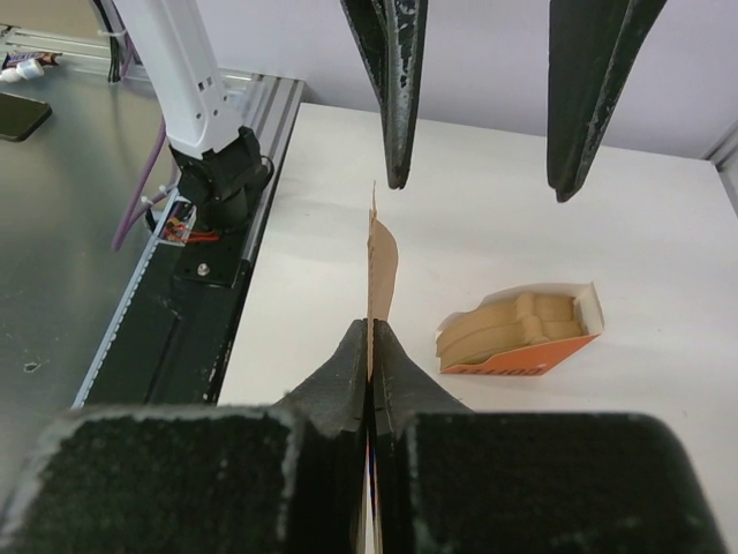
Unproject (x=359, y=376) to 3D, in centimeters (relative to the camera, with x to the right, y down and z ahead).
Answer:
(-0.3, 2.1, 9.6)

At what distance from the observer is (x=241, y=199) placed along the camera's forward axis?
0.543 meters

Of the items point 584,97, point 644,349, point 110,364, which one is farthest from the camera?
point 644,349

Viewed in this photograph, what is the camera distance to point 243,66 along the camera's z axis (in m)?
0.756

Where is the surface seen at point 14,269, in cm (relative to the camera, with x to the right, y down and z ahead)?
(-42.5, -1.2, 52.7)

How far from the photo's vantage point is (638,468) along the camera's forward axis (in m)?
0.031

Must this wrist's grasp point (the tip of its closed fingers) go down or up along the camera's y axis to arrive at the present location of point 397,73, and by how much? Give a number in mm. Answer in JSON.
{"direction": "up", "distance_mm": 70}

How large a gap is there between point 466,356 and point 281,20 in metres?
0.572

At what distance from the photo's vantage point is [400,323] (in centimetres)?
54.1

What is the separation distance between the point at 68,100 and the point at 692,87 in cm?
96.1

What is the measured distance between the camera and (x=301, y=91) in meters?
0.750

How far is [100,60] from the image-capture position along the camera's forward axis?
0.735 metres

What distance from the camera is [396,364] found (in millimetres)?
103

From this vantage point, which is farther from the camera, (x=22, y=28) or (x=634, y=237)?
(x=22, y=28)

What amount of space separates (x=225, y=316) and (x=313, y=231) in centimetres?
16.2

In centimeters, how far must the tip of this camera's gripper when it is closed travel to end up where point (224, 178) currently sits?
38.6

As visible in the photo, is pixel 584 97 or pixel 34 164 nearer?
pixel 584 97

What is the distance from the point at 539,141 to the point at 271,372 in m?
0.565

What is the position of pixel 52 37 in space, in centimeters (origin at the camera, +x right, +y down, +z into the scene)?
(-54.2, -40.7, 75.2)

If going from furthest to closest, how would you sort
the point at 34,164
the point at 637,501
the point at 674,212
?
the point at 674,212
the point at 34,164
the point at 637,501

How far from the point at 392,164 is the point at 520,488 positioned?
107 mm

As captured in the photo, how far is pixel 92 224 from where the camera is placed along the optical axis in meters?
0.572

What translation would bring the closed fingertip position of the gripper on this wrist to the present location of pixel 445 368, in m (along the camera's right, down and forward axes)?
(0.081, 0.082, 0.352)

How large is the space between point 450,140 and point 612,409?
454 mm

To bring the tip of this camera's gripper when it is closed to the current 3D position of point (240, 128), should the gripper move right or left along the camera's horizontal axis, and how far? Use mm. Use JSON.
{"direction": "left", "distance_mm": 140}

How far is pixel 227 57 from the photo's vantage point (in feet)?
2.450

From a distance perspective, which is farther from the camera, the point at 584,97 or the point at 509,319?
the point at 509,319
